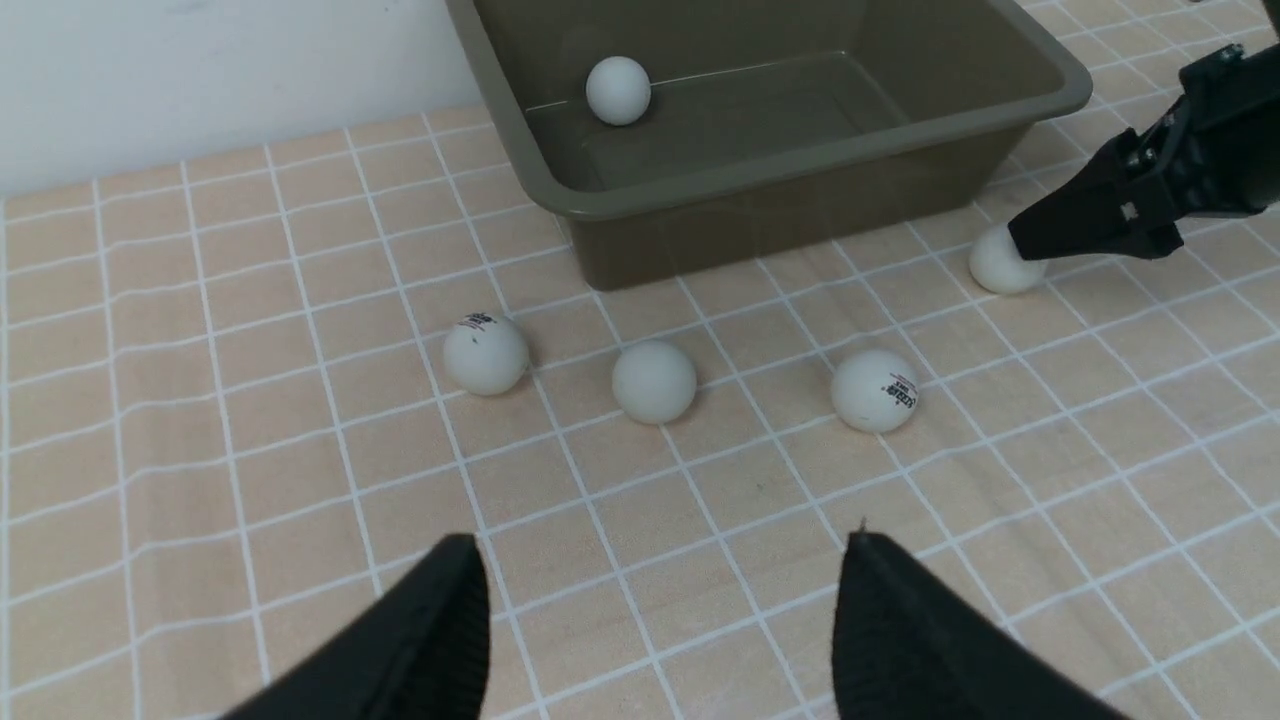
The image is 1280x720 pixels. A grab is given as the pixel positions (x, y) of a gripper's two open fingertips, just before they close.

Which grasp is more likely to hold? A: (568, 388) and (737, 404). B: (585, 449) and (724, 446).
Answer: A

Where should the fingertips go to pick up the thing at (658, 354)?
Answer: [[591, 394], [714, 404]]

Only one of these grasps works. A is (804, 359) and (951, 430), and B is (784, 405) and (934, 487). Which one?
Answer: A

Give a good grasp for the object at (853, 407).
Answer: [[807, 385], [928, 433]]

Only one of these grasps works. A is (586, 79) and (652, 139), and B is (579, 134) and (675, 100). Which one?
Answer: B

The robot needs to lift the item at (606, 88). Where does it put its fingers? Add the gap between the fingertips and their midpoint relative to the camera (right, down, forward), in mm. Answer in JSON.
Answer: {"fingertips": [[563, 114], [671, 102]], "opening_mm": 70, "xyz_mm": [-16, -167, 573]}

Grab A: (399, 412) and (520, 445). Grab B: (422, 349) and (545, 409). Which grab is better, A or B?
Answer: B

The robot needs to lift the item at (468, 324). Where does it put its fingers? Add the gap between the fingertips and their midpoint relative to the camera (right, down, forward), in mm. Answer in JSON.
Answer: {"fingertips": [[432, 354], [547, 384]], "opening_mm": 60, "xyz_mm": [-75, -1, 440]}

